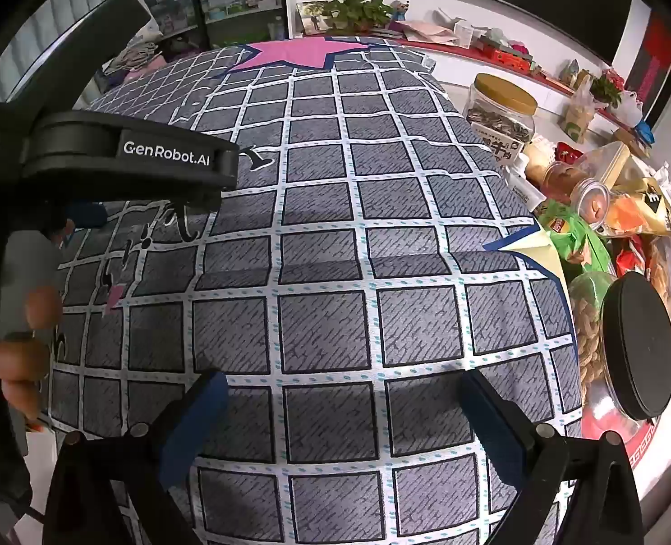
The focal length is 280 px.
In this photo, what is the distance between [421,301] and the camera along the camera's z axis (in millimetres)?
119

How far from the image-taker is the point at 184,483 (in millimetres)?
84

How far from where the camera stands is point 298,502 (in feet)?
0.273

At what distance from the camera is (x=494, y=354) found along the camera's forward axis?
10.8 centimetres

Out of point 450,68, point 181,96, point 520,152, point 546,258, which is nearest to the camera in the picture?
point 546,258

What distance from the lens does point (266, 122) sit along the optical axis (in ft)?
0.644

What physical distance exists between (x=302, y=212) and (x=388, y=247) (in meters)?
0.050

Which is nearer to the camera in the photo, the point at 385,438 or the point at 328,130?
the point at 385,438

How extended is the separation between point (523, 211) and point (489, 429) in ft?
0.435

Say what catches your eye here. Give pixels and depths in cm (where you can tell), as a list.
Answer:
- red-edged shelf (461, 51)
- black-lidded jar (628, 344)
- yellow-lidded jar (502, 109): 29.6 cm

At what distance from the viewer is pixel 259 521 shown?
0.256 feet

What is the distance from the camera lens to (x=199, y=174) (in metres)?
0.084

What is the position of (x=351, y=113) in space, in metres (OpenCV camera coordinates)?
(0.012, -0.130, 0.199)

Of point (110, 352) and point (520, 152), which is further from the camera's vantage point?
point (520, 152)

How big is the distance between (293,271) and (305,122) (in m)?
0.131

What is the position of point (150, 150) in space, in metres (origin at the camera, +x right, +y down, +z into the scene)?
(-0.057, -0.039, 0.066)

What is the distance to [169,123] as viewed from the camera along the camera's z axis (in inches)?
8.41

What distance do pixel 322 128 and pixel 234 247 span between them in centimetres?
11.4
